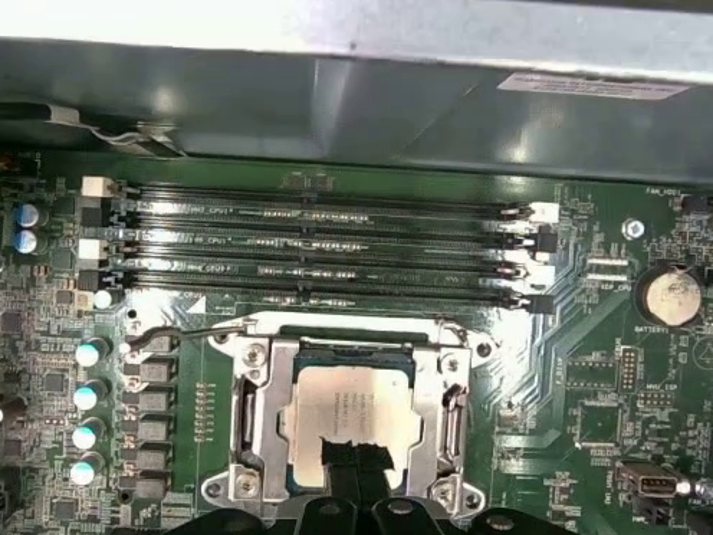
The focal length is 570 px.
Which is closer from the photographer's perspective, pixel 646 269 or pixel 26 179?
pixel 26 179

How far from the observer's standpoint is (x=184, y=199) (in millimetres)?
198

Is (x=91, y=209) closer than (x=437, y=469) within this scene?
Yes

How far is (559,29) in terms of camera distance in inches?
2.18

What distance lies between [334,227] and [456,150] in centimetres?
5.5

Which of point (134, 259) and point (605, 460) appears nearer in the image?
point (134, 259)

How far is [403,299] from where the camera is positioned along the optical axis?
20.7 cm

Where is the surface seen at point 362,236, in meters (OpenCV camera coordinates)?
(0.002, -0.011, 0.204)

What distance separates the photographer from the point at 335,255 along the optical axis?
0.670 ft

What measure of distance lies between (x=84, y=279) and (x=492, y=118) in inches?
5.33

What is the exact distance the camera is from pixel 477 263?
0.681ft

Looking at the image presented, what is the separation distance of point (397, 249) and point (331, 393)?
56mm

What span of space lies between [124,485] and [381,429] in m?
0.096

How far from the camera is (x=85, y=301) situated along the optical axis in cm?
19.7

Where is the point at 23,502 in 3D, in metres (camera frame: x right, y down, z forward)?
(-0.121, 0.086, 0.201)

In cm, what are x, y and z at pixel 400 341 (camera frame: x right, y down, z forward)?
(1.5, 2.6, 20.7)

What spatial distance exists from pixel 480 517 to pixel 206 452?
0.123 m

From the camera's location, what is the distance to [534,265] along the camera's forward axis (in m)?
0.197

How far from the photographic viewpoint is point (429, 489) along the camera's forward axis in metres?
0.208

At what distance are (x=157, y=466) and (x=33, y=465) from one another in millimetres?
47

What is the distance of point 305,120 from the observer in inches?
5.95
